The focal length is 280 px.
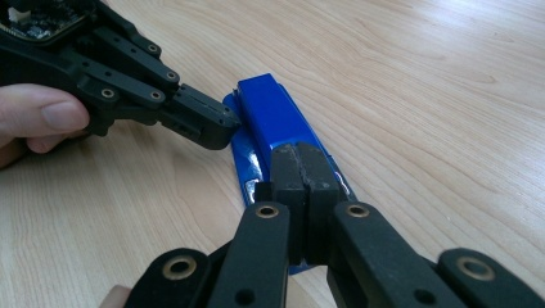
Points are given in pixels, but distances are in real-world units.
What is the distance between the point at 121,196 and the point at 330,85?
0.171 metres

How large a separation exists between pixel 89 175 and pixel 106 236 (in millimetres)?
52

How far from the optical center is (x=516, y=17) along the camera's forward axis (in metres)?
0.264

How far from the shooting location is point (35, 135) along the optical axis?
0.130 metres

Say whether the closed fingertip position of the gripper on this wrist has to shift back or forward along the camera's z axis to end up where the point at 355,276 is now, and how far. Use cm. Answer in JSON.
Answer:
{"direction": "back", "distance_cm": 4.9}

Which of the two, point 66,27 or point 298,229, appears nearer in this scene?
point 298,229

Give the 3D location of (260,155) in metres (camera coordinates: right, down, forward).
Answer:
(-0.007, 0.001, 0.168)

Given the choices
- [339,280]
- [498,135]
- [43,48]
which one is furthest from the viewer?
[498,135]

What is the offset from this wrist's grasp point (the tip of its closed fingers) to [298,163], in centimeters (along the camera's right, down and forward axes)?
(0.0, -0.3, -2.1)

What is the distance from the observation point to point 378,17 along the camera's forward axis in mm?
285

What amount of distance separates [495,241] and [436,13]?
24.1cm

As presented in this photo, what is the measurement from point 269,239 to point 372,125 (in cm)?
15.4

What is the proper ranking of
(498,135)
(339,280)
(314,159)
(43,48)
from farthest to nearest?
(498,135)
(43,48)
(314,159)
(339,280)

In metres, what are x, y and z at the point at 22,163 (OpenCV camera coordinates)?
(-0.178, 0.007, 0.198)

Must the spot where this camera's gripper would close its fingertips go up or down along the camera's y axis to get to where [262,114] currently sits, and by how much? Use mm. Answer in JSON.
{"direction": "up", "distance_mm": 29}

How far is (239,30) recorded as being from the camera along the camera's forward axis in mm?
290

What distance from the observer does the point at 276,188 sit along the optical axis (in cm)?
8.0

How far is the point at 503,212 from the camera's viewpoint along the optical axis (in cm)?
14.7

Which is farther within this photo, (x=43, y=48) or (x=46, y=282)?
(x=46, y=282)

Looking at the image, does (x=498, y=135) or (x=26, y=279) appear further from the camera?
(x=498, y=135)

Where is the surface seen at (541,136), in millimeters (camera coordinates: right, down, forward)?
(171, -11, 176)

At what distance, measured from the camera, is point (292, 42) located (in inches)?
10.52

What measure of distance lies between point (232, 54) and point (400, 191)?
0.191 meters

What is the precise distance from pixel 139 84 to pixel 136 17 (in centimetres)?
24.7

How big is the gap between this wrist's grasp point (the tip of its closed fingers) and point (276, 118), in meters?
0.054

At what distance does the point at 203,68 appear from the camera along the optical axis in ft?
0.829

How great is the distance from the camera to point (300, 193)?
0.078 metres
